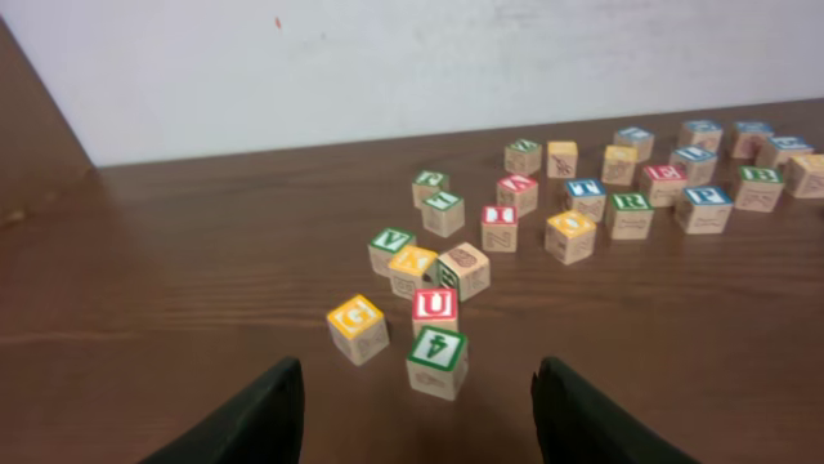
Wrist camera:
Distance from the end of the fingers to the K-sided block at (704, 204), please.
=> 35.6 centimetres
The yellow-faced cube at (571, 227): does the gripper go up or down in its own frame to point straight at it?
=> down
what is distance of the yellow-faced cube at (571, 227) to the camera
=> 34.3 centimetres
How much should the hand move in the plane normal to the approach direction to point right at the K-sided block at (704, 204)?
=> right: 24.3 centimetres and down: 6.0 centimetres
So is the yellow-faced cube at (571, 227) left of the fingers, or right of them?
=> right
